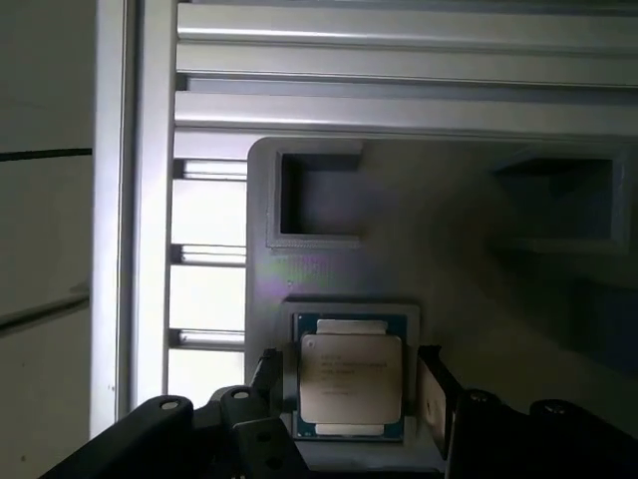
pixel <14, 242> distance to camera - 100.0 cm
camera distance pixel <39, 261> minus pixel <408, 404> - 83.3 cm
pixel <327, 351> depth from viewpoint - 16.5 cm
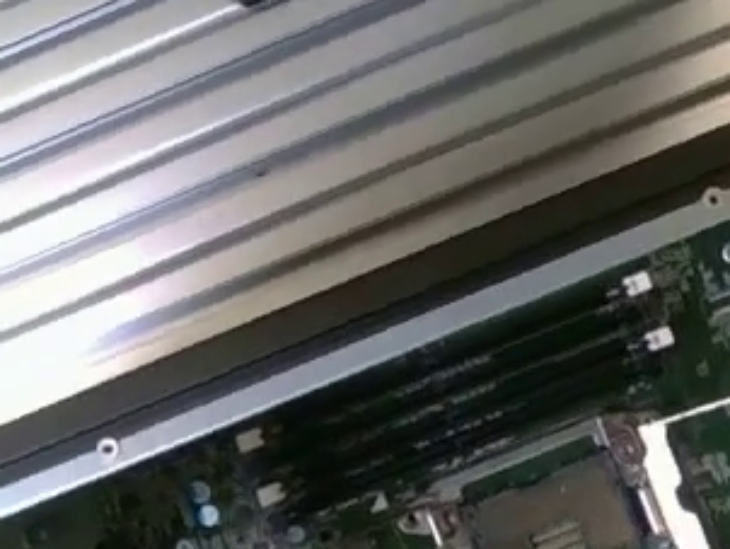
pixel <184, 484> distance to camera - 35.7 cm
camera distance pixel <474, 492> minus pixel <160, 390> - 13.6 cm
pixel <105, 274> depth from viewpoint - 38.9 cm
